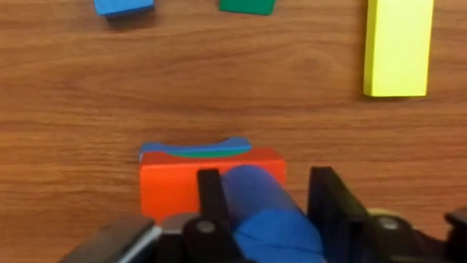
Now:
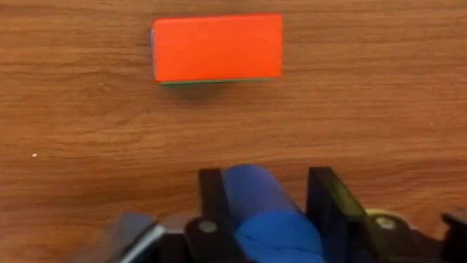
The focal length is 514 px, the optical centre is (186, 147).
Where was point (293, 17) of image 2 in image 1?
[295, 135]
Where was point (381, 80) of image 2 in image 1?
[393, 201]
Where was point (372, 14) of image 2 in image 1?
[382, 131]
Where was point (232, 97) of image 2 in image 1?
hidden
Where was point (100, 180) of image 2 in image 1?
out of view
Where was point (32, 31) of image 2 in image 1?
[12, 147]
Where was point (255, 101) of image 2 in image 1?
hidden
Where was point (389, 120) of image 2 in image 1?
hidden
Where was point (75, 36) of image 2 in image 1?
[58, 153]
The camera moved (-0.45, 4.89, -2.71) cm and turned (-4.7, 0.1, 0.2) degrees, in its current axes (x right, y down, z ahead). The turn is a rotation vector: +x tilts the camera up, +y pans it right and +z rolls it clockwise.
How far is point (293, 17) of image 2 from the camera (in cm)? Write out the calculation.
Same point in image 1: (295, 135)
Lens distortion: small
With the camera's turn undone = (295, 135) rotated by (4.7, -0.1, -0.2) degrees = (295, 92)
Shift in y = 92 − 17 = 75 px
Pixels from centre = 92 − 147 = -55 px
Depth = (focal length × move down − pixels from centre × move ahead) / shift = (514 × 4.89 − (-55) × (-2.71)) / 75 = (2513.46 − 149.05) / 75 = 2364.41 / 75 = 31.5 cm
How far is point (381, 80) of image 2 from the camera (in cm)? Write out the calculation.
Same point in image 1: (393, 201)
Lens distortion: small
With the camera's turn undone = (393, 201) rotated by (4.7, -0.1, -0.2) degrees = (391, 158)
Shift in y = 158 − 80 = 78 px
Pixels from centre = 158 − 147 = 11 px
Depth = (focal length × move down − pixels from centre × move ahead) / shift = (514 × 4.89 − 11 × (-2.71)) / 78 = (2513.46 − (-29.81)) / 78 = 2543.27 / 78 = 32.6 cm
